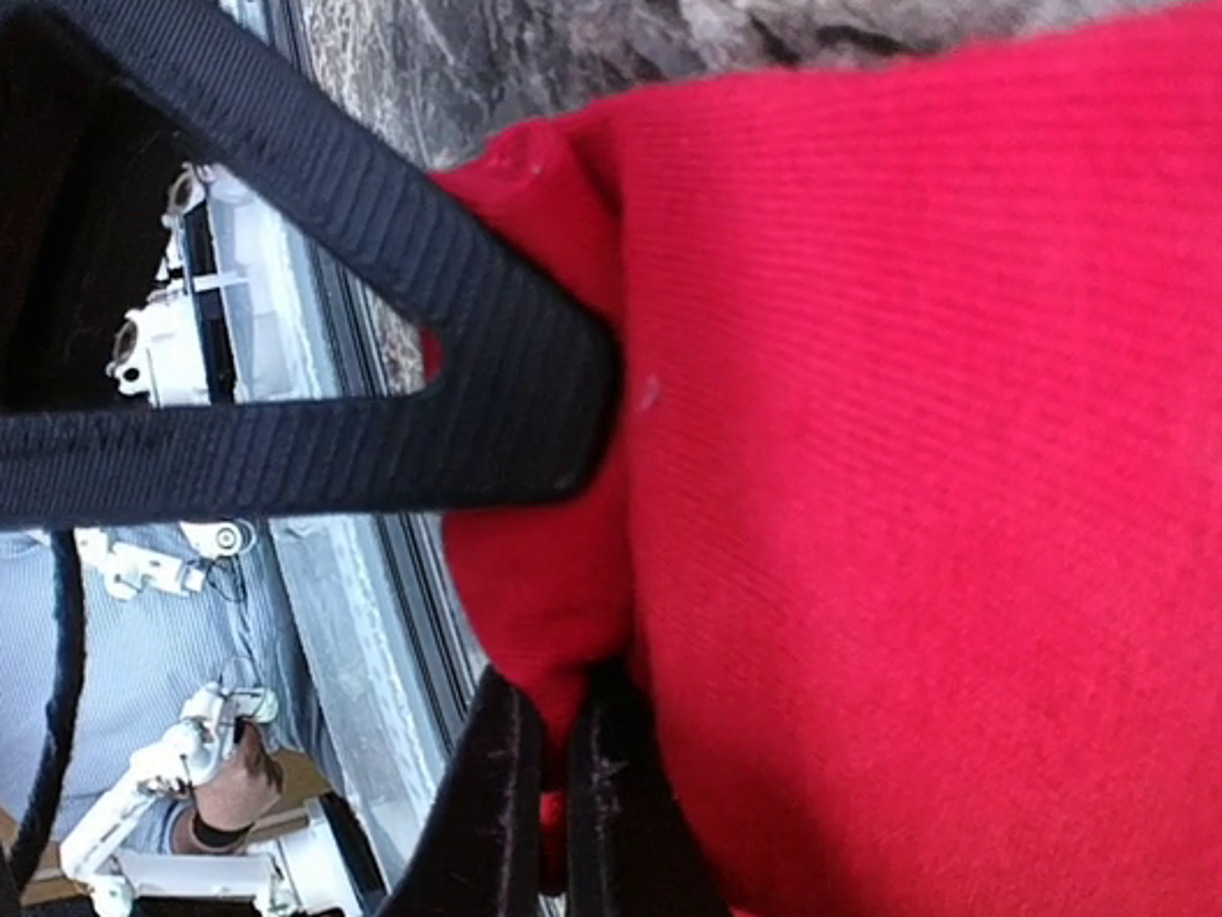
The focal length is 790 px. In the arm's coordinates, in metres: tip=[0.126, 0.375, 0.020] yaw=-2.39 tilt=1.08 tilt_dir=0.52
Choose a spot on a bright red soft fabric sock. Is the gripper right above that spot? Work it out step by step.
Bright red soft fabric sock: at (938, 540)
Where the gripper would land: (639, 668)
Offset right in the image ≈ 0.029 m
Offset up in the image ≈ 0.031 m
Image right, in the arm's axes = (cos(yaw), sin(yaw)) = (cos(-2.39), sin(-2.39)) = (-0.731, -0.683)
Image up, in the arm's axes = (-sin(yaw), cos(yaw)) = (0.683, -0.731)
Move = offset right · image right + offset up · image up = 0.029 · (-0.731, -0.683) + 0.031 · (0.683, -0.731) = (0.000, -0.042) m
Target = tip + move = (0.126, 0.375) + (0.000, -0.042) = (0.126, 0.333) m
Length of the move = √(0.000² + (-0.042)²) = 0.042 m
Lined up (within 0.02 m)? 0.042 ≥ 0.02, so no
